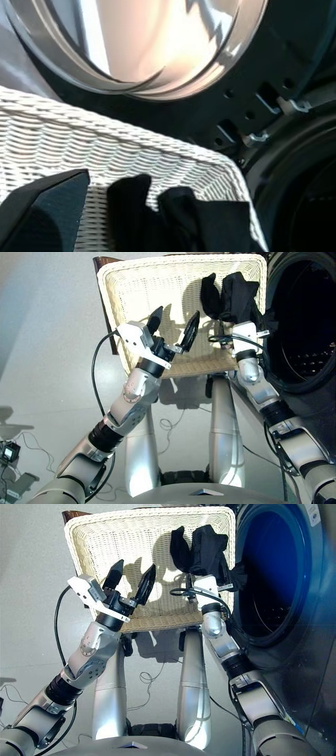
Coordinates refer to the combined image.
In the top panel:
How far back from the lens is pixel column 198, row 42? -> Somewhere near 30.6 cm.
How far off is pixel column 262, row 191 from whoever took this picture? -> I'd say 37.7 cm.
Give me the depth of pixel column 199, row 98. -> Roughly 35.5 cm.
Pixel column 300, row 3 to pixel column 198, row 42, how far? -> Roughly 9.3 cm.
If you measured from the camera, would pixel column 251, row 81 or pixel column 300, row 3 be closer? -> Pixel column 300, row 3 is closer.
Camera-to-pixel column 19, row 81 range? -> Its depth is about 69.9 cm.
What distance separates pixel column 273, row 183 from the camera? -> 36.6 cm from the camera.
